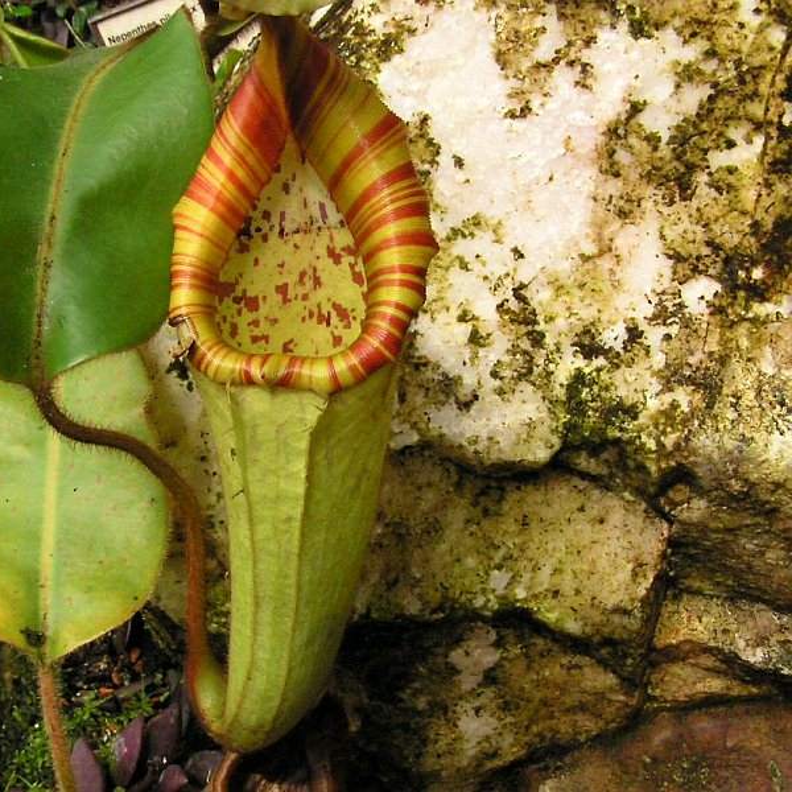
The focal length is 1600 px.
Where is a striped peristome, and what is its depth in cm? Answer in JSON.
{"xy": [349, 178], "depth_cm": 71.4}
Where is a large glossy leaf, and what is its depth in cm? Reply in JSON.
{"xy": [60, 196], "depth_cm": 71.9}
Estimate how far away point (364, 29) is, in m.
0.844
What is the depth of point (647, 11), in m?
0.807
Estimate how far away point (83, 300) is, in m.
0.701
